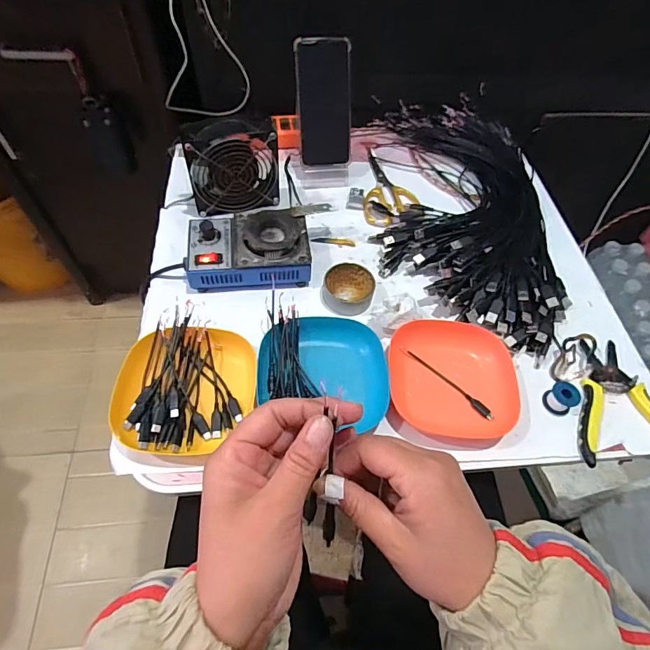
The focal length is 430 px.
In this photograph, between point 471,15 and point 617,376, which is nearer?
point 617,376

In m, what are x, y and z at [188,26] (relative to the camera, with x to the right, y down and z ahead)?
(-0.194, -0.423, 0.605)

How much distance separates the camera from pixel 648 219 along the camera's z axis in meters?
0.984

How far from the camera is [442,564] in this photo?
0.233 metres

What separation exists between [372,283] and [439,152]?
12.65 inches

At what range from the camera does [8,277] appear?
1.058 m

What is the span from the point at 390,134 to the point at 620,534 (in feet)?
2.241

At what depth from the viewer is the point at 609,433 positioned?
0.468 metres

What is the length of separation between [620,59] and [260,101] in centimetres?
58.3

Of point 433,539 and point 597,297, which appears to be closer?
point 433,539

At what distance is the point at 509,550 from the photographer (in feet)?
0.789

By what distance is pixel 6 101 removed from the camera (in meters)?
0.696

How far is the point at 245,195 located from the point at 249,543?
0.496m

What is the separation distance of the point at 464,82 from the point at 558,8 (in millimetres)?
164

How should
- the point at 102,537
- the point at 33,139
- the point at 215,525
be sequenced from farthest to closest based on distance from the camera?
the point at 102,537, the point at 33,139, the point at 215,525

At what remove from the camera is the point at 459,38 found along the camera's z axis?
679mm

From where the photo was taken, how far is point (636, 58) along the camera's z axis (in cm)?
68.3

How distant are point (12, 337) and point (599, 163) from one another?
1.342 m

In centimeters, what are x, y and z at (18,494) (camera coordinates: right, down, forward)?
(-62.1, 34.3, 86.5)

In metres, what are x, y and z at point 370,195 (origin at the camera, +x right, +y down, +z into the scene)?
(0.070, -0.197, 0.648)

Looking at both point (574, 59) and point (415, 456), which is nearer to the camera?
point (415, 456)

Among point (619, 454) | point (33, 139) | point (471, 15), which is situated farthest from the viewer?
point (33, 139)

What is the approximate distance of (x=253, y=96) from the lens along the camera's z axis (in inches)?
25.50
